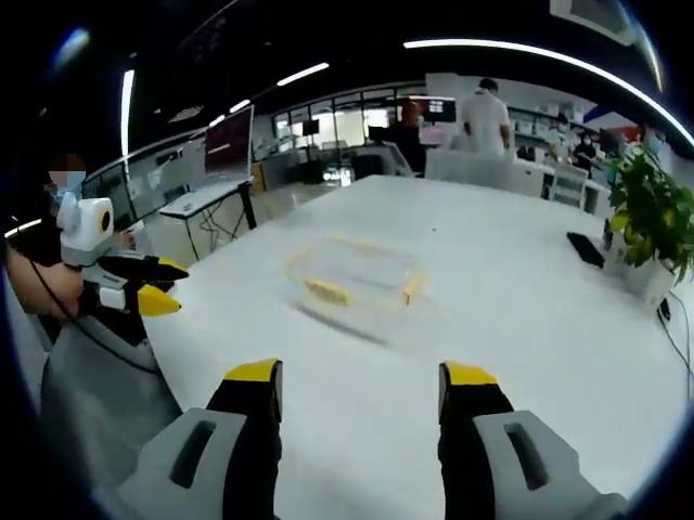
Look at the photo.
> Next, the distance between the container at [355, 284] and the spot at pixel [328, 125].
233.1 inches.
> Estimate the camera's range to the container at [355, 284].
15.0 inches.
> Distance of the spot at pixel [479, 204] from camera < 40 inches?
Yep.
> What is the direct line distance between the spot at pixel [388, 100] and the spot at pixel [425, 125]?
105.8 inches.
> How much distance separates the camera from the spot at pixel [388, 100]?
178.5 inches.
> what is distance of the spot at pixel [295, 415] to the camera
7.7 inches.
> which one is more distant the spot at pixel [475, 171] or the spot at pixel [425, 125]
The spot at pixel [425, 125].
